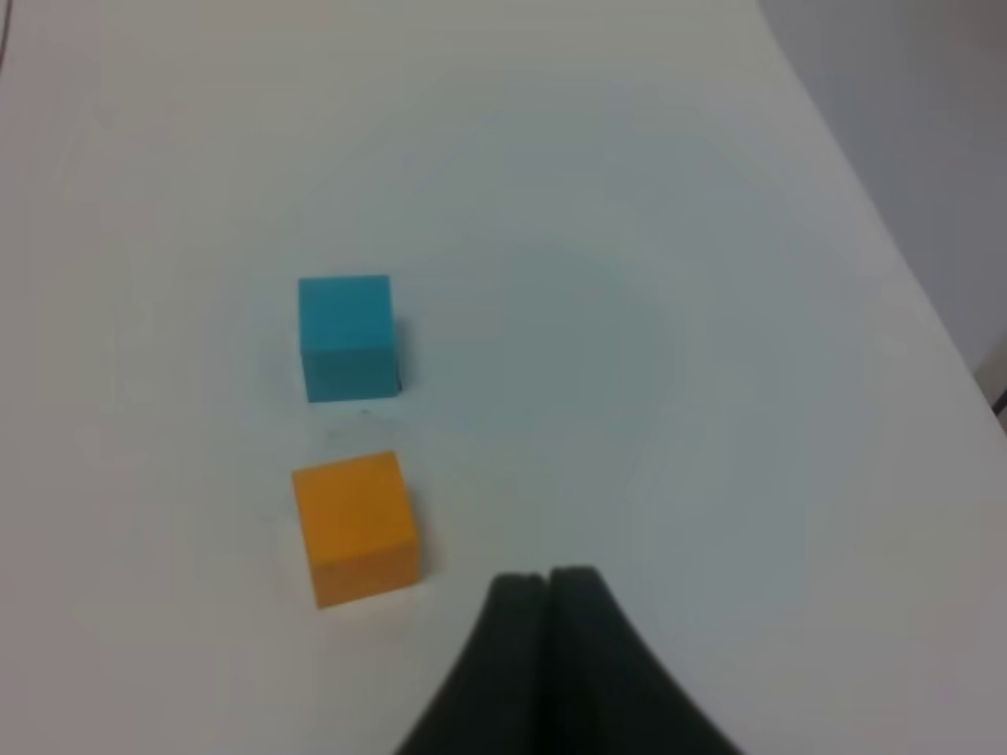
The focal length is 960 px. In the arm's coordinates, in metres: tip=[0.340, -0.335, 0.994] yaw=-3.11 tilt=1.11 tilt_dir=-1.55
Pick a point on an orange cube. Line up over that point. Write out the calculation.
Orange cube: at (357, 527)
Where the gripper would land: below the picture
Error right in the picture ~ -0.043 m
Error up in the picture ~ 0.136 m
Picture right, in the arm's axes = (cos(yaw), sin(yaw)) = (cos(-3.11), sin(-3.11)) = (-1.000, -0.032)
Picture up, in the arm's axes = (-sin(yaw), cos(yaw)) = (0.032, -1.000)
Move = error right * picture right + error up * picture up = -0.043 * (-1.000, -0.032) + 0.136 * (0.032, -1.000) = (0.047, -0.135) m
Target = tip + move = (0.340, -0.335) + (0.047, -0.135) = (0.387, -0.470) m
Length of the move = sqrt(0.047**2 + (-0.135)**2) = 0.143 m
Lined up already (within 0.02 m)? 0.143 >= 0.02, so no
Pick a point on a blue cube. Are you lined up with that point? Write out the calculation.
Blue cube: at (348, 337)
Where the gripper would land: below the picture
Error right in the picture ~ -0.054 m
Error up in the picture ~ 0.229 m
Picture right, in the arm's axes = (cos(yaw), sin(yaw)) = (cos(-3.11), sin(-3.11)) = (-1.000, -0.032)
Picture up, in the arm's axes = (-sin(yaw), cos(yaw)) = (0.032, -1.000)
Move = error right * picture right + error up * picture up = -0.054 * (-1.000, -0.032) + 0.229 * (0.032, -1.000) = (0.061, -0.227) m
Target = tip + move = (0.340, -0.335) + (0.061, -0.227) = (0.401, -0.562) m
Length of the move = sqrt(0.061**2 + (-0.227)**2) = 0.235 m
Lined up (within 0.02 m)? 0.235 >= 0.02, so no
